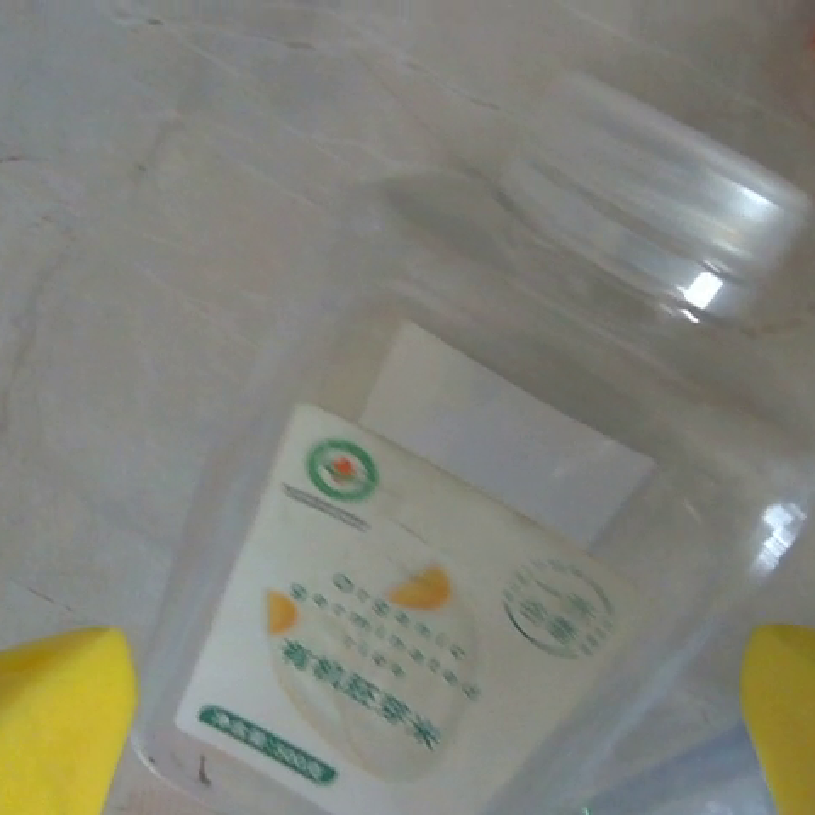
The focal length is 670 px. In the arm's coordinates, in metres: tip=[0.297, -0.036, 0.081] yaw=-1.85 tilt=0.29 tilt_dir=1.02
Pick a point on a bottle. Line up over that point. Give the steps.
Bottle: pixel (573, 493)
Going straight down, the gripper lands at: (514, 461)
Gap right in the picture ≈ 0.014 m
Gap up in the picture ≈ -0.004 m
Picture right, in the arm's axes = (cos(yaw), sin(yaw)) = (cos(-1.85), sin(-1.85)) = (-0.276, -0.961)
Picture up, in the arm's axes = (-sin(yaw), cos(yaw)) = (0.961, -0.276)
Move = gap right × picture right + gap up × picture up = 0.014 × (-0.276, -0.961) + (-0.004) × (0.961, -0.276) = (-0.008, -0.012) m
New position = tip + move = (0.297, -0.036) + (-0.008, -0.012) = (0.289, -0.048) m
Distance to move = √((-0.008)² + (-0.012)²) = 0.014 m
Lined up already (within 0.02 m)? 0.014 < 0.02, so yes
